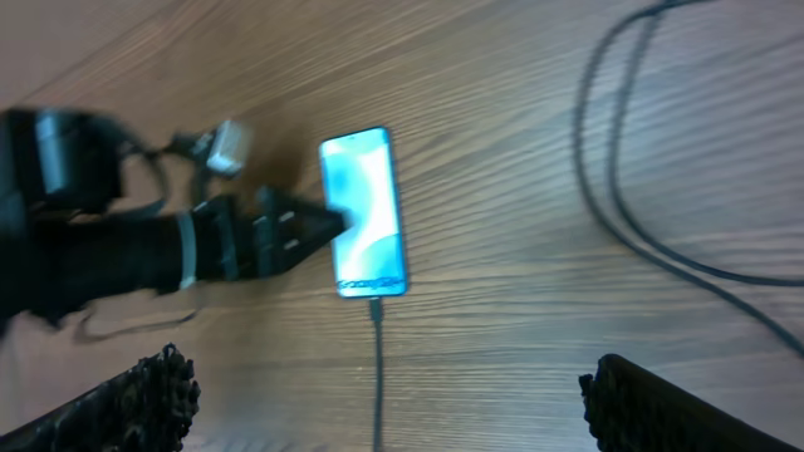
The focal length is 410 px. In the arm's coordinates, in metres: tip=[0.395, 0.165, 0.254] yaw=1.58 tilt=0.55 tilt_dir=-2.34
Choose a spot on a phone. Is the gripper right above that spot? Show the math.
Phone: pixel (356, 152)
Going straight down, the gripper lands at: (529, 253)
Gap right in the picture ≈ -0.158 m
Gap up in the picture ≈ 0.088 m
Picture right, in the arm's axes = (cos(yaw), sin(yaw)) = (cos(1.58), sin(1.58)) = (-0.009, 1.000)
Picture up, in the arm's axes = (-sin(yaw), cos(yaw)) = (-1.000, -0.009)
Move = gap right × picture right + gap up × picture up = -0.158 × (-0.009, 1.000) + 0.088 × (-1.000, -0.009) = (-0.087, -0.159) m
New position = tip + move = (0.395, 0.165) + (-0.087, -0.159) = (0.308, 0.006) m
Distance to move = √((-0.087)² + (-0.159)²) = 0.181 m
Lined up (within 0.02 m)? 0.181 ≥ 0.02, so no
